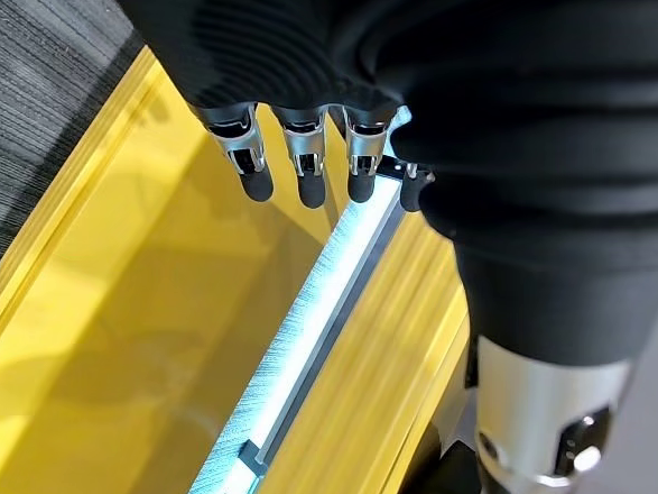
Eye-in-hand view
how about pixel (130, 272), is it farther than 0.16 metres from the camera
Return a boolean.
true
